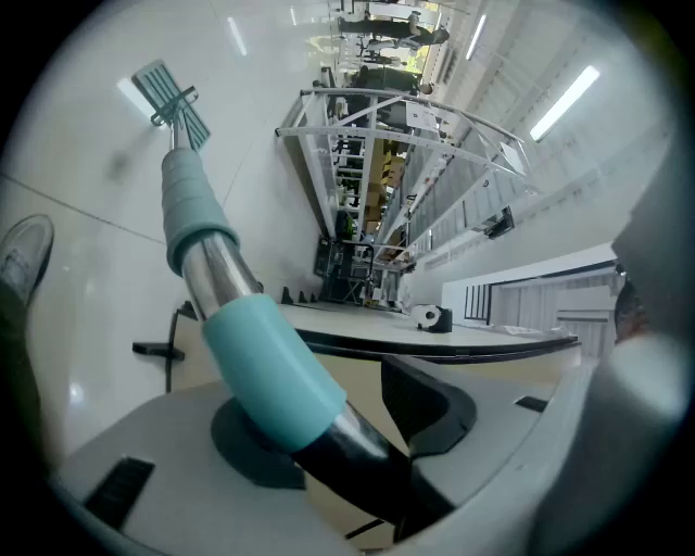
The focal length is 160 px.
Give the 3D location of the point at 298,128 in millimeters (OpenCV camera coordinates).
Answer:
(-281, -853, 732)

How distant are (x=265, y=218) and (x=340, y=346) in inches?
34.55

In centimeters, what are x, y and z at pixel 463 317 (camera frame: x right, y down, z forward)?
(248.1, 87.7, 302.5)

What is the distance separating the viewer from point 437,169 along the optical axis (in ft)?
3.169

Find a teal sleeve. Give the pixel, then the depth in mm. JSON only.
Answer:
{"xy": [260, 365], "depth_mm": 54}

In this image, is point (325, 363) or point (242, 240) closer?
point (325, 363)

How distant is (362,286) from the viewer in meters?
3.154

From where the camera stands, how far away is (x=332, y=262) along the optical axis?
2515 millimetres

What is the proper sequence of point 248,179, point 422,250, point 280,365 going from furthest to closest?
point 422,250 > point 248,179 > point 280,365

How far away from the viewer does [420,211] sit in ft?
6.991

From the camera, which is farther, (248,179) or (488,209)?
(488,209)

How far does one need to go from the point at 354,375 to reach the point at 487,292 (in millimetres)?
4120

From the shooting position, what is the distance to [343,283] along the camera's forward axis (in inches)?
120.14

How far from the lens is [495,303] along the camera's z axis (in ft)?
9.607

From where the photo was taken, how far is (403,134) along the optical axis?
27.74 inches

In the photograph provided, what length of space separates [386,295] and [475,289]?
2.049 m

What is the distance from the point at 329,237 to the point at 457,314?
3.024 metres

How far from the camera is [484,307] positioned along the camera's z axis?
9.926ft
